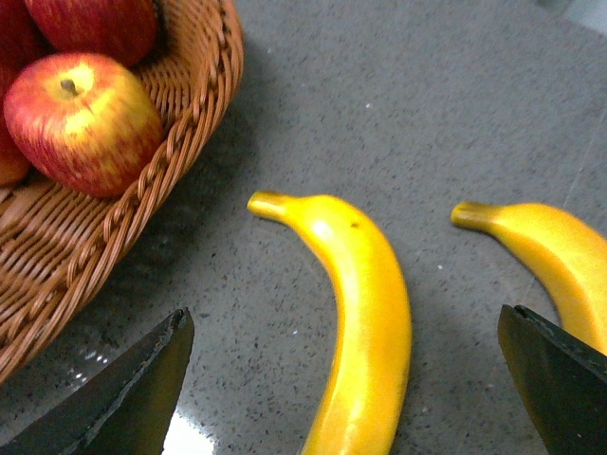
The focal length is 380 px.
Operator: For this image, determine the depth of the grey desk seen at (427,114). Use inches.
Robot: About 11.3 inches from the camera.
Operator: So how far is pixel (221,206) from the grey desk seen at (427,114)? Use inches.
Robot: Estimated: 6.7 inches.
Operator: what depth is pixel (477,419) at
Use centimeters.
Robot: Estimated at 20.2 centimeters.
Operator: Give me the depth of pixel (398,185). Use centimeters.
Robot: Maybe 25.9 centimeters.
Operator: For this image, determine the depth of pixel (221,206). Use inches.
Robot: That's 9.8 inches.
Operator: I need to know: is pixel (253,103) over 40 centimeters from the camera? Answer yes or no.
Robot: no
